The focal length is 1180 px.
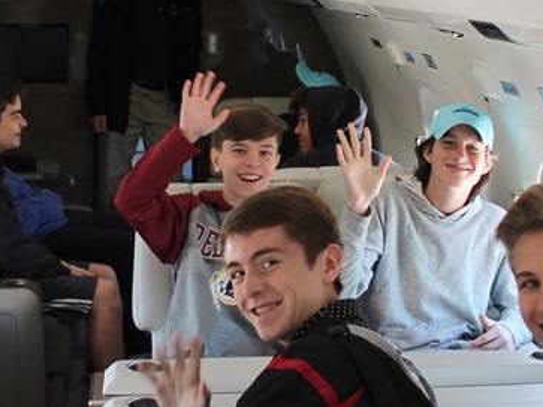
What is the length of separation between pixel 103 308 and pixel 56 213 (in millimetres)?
978

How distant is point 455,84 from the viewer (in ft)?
21.6

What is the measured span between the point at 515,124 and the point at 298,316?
3.39 meters

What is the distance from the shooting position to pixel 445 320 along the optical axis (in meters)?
4.30

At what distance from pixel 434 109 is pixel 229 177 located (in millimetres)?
3571

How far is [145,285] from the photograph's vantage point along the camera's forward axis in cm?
432

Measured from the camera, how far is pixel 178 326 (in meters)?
4.16

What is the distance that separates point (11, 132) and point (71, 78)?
3.37m

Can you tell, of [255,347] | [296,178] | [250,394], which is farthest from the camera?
[296,178]

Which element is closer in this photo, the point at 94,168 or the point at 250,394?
the point at 250,394

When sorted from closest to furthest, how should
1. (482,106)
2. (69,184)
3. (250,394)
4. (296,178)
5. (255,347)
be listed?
(250,394) → (255,347) → (296,178) → (482,106) → (69,184)

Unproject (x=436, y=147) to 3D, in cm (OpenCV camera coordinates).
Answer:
(61, -21, 434)

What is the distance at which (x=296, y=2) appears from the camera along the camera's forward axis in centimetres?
896

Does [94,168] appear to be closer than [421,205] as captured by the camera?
No

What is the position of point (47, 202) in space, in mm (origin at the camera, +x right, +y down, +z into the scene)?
(-1218, -5, 6425)

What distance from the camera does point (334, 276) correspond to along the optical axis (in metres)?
2.80

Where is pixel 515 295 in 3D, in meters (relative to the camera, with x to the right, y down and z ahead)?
(0.91, 0.34, 4.41)

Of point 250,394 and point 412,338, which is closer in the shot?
point 250,394

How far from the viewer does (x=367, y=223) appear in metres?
3.97

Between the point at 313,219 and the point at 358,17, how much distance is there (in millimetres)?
5382

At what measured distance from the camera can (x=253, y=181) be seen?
13.6ft

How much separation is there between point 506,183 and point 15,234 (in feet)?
8.35

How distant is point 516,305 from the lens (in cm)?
443
